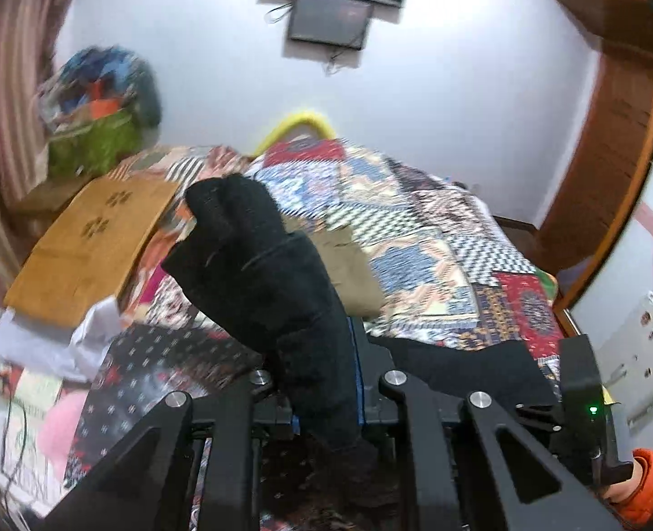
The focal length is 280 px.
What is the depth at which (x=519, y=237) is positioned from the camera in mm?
1879

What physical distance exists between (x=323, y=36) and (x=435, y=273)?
51.31 inches

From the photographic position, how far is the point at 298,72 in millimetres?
1221

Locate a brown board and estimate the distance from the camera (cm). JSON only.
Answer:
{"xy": [88, 243], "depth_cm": 45.1}

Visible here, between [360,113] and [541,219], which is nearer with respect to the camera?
[360,113]

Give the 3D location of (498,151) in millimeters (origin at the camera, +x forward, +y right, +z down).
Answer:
(1579, 1216, -796)

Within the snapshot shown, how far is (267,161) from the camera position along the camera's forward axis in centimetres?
77.2

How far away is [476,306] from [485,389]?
7.32 inches

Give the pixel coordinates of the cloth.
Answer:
(260,270)

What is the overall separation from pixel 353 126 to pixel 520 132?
4.067ft

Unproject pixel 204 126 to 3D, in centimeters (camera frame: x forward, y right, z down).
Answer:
(135.2, -70.6, -79.4)

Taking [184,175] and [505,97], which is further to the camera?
[505,97]

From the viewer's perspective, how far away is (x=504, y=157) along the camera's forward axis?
5.286 feet

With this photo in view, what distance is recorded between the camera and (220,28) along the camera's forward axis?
3.228 ft

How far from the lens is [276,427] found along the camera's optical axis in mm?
66

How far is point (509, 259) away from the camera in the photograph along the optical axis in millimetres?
530

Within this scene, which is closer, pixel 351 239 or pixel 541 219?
pixel 351 239

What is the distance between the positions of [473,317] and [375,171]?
508 mm

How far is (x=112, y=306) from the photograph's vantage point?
1.110 ft
